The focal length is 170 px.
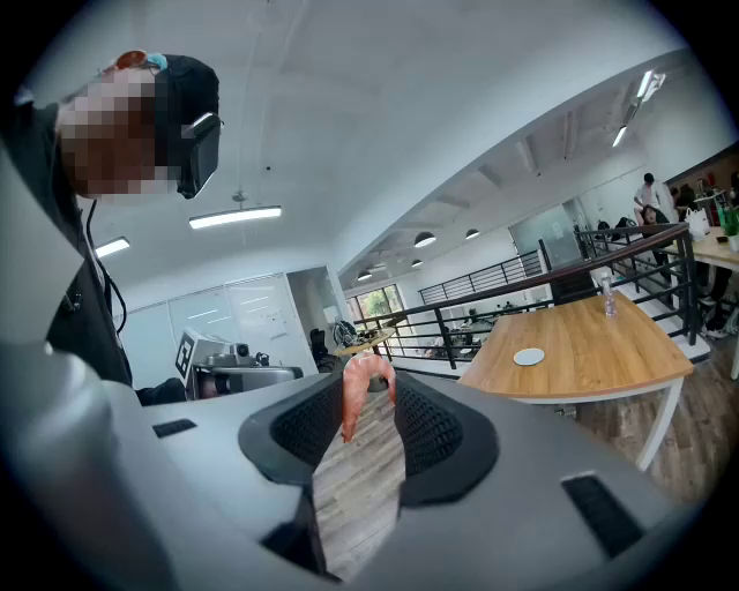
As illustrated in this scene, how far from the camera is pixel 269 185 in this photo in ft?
6.80

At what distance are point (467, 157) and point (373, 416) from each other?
248.8cm

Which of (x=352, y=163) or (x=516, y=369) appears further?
(x=352, y=163)

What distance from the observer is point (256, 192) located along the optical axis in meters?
2.08

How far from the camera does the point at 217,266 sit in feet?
7.12

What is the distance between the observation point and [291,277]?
3.14 metres

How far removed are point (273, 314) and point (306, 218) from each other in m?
1.82

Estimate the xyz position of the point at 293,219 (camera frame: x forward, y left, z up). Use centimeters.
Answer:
(286.5, 138.3, 128.3)

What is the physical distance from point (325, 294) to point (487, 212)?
534.7cm

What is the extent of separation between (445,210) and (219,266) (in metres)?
5.43

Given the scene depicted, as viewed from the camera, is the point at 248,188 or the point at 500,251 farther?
the point at 500,251

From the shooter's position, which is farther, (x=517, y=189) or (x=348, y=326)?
(x=517, y=189)

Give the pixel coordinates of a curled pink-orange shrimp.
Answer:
(360, 398)

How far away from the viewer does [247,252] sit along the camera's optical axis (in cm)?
245.0

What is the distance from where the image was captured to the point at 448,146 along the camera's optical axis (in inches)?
44.28

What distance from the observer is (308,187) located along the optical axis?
95.02 inches

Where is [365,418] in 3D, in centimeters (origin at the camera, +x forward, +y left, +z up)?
(159.9, 5.8, -133.7)

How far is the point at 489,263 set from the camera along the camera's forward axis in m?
5.11
